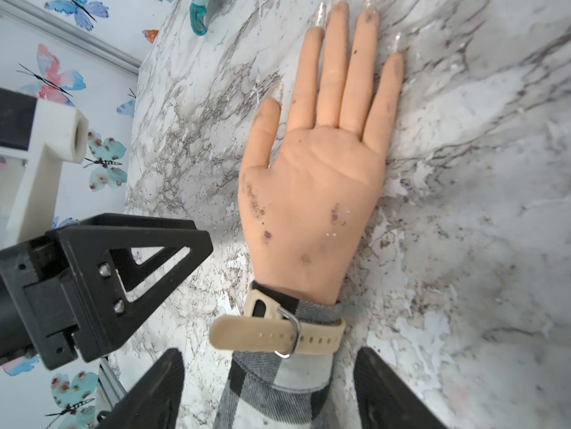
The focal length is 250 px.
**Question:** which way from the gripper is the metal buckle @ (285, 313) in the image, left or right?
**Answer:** right

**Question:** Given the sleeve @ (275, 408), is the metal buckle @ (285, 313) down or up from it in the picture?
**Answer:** up

